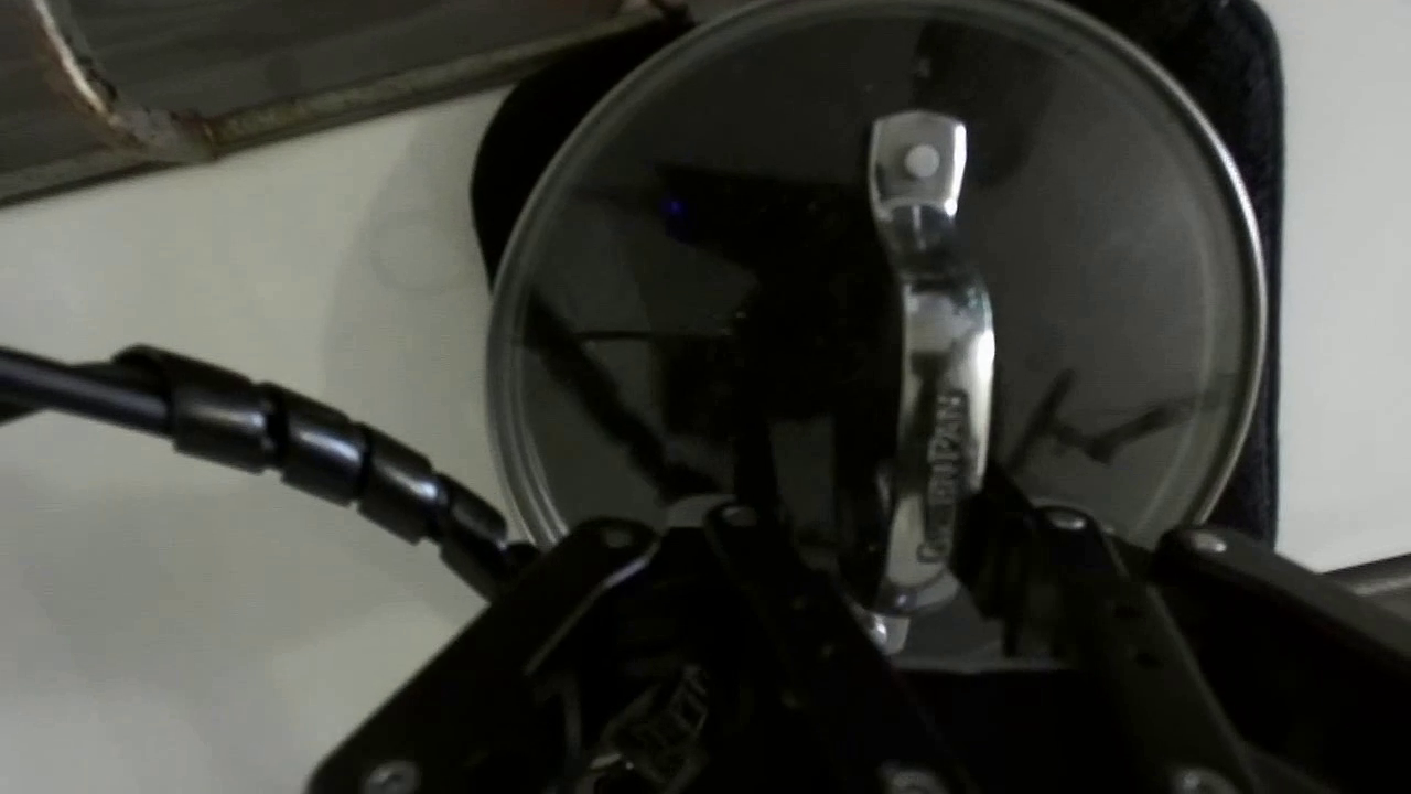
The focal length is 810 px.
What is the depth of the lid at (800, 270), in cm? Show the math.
Physical size ≈ 16.4 cm
Opposite edges: (502, 272), (1260, 268)
Size in the image = √((1260 − 502)² + (272 − 268)²) = 758 px
Distance = focal length × physical size / size in the image = 810 × 16.4 / 758 = 17.5 cm
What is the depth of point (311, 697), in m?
0.222
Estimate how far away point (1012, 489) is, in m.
0.140
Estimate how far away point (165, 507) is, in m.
0.203
